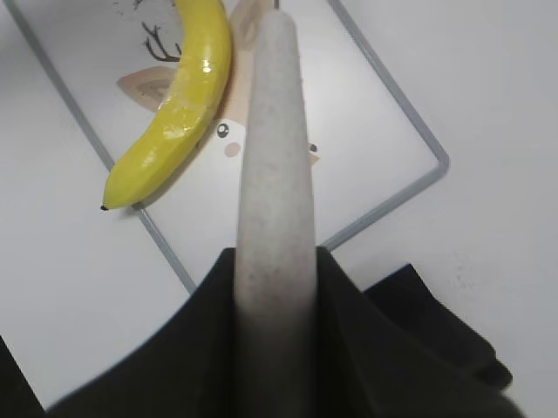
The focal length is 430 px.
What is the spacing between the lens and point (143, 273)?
1.159ft

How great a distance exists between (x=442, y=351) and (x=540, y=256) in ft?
0.462

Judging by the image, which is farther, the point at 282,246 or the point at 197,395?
the point at 282,246

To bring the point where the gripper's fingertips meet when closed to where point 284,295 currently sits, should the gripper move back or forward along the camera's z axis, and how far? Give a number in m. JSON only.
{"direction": "back", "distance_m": 0.030}

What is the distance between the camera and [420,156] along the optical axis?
1.055 ft

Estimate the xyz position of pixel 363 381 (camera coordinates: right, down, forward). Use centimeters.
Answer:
(1.2, 2.7, 6.2)

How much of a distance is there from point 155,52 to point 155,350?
0.319m

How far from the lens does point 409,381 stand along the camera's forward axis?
62 mm

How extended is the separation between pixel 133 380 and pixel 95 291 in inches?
12.89

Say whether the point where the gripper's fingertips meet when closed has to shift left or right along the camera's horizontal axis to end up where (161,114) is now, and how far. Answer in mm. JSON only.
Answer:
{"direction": "left", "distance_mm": 86}

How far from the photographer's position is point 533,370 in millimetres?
319

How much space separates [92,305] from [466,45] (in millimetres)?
360

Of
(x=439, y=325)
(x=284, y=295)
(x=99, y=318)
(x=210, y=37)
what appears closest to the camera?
(x=284, y=295)

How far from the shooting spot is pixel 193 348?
7.3 centimetres

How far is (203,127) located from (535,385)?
0.314 metres

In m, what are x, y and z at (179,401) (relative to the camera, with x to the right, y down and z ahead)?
(-0.013, 0.028, 0.057)

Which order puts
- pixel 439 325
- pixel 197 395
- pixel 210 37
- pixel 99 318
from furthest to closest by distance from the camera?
pixel 99 318, pixel 210 37, pixel 439 325, pixel 197 395

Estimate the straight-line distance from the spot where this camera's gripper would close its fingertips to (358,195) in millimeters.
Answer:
216

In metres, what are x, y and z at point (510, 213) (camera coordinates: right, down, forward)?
(0.170, 0.015, 0.320)

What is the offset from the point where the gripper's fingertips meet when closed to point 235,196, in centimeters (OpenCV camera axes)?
(-3.4, -2.3, 21.7)

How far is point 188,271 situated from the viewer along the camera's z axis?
0.344 m

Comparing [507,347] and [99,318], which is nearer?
[507,347]

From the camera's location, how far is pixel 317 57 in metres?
0.331

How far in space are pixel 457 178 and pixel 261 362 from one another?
0.276m

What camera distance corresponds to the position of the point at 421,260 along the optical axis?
0.327m

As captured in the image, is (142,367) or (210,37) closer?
(142,367)

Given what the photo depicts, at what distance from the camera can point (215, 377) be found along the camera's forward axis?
2.73 inches
